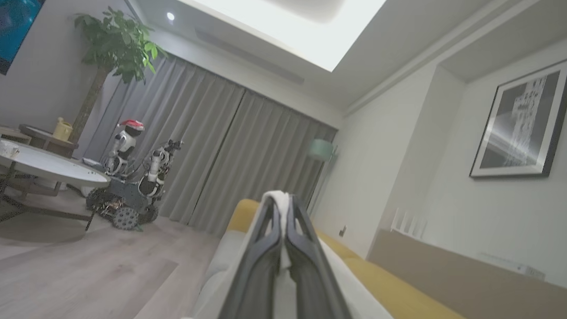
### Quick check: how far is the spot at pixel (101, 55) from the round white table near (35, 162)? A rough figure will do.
About 165 cm, straight-line.

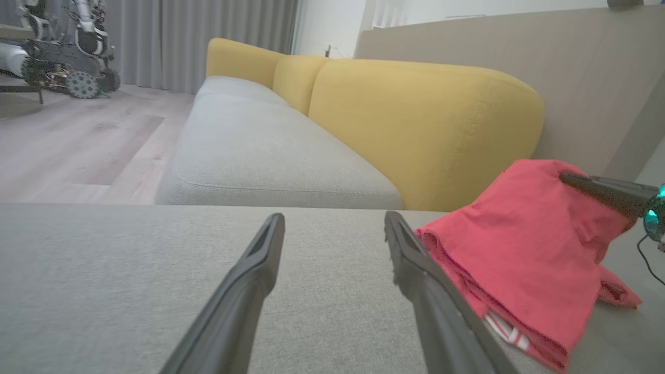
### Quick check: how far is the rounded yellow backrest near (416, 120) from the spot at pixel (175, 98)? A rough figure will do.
About 282 cm, straight-line.

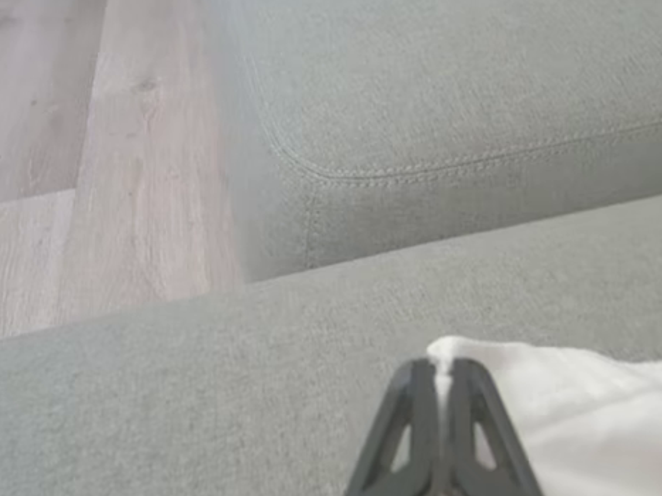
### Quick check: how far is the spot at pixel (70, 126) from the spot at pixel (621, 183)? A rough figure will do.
About 106 cm, straight-line.

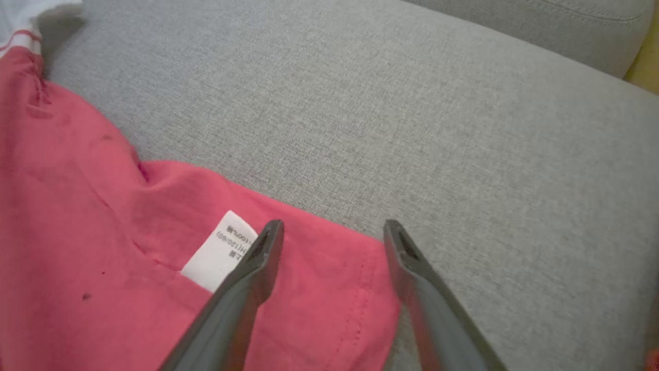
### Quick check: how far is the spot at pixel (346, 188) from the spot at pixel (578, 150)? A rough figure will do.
About 13 cm, straight-line.

